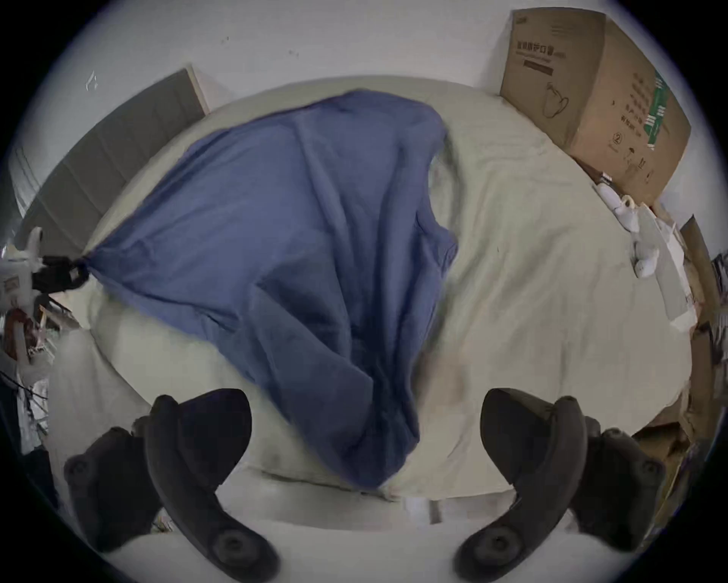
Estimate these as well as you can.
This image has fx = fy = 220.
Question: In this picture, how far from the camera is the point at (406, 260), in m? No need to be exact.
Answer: 0.15 metres

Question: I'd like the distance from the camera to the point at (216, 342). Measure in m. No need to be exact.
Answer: 0.14 metres

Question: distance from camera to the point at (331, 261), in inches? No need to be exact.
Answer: 6 inches

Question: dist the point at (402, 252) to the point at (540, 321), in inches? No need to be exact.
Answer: 5 inches

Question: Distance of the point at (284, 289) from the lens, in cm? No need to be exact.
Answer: 14 centimetres

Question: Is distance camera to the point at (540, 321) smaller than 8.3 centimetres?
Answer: no

